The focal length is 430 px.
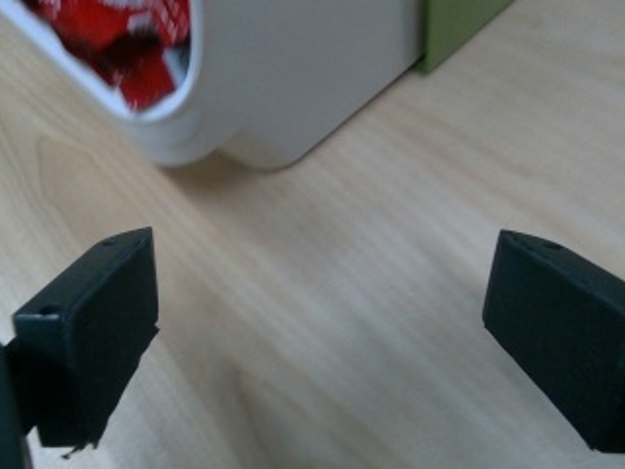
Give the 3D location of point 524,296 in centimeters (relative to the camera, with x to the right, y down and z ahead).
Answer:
(4.2, 1.2, 8.8)

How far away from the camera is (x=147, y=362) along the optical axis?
122 millimetres

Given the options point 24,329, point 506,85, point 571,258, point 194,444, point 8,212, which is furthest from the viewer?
point 506,85

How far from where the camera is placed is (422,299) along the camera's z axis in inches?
5.42

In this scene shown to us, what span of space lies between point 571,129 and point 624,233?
0.050 meters

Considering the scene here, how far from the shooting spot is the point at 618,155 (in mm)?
175

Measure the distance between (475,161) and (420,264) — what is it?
2.12 inches

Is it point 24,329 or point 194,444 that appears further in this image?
point 194,444

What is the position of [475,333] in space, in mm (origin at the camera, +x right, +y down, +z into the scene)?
(49, 30, 133)

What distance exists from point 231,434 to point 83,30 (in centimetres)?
10.8

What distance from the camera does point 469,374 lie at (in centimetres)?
12.6

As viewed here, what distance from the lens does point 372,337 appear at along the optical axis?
0.130 metres

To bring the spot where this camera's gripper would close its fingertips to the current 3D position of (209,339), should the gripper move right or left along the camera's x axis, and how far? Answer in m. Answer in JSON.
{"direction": "left", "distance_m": 0.031}

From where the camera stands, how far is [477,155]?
0.172 m

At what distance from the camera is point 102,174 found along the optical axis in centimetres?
15.8

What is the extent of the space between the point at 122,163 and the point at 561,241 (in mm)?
163

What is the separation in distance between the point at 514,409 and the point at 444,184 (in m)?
0.079

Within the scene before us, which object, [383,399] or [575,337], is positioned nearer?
[575,337]

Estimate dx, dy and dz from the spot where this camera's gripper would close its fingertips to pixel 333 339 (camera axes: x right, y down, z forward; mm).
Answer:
(6, 25, 16)

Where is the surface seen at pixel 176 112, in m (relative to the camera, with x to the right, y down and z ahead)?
(-0.032, -0.029, 0.097)

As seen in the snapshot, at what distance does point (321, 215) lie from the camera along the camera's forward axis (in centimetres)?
15.3

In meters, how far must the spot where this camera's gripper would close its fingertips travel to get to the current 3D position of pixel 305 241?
0.034

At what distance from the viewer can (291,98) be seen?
13.3 cm

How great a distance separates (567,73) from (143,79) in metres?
0.192

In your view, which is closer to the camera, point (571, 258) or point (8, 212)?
point (571, 258)

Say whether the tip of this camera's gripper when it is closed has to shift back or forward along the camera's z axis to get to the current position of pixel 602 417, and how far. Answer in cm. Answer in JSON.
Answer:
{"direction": "back", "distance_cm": 4.2}

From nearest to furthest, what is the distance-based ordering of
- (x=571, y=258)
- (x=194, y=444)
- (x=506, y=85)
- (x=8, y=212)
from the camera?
(x=571, y=258) < (x=194, y=444) < (x=8, y=212) < (x=506, y=85)
